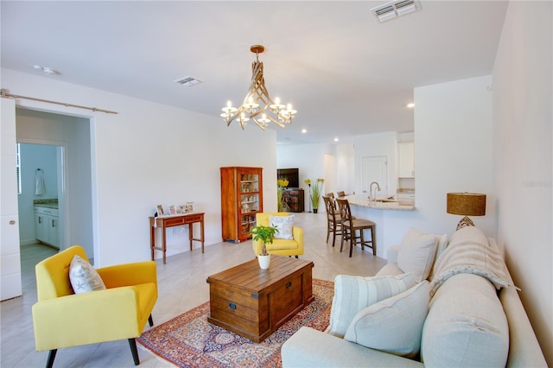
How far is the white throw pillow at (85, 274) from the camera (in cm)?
210.5
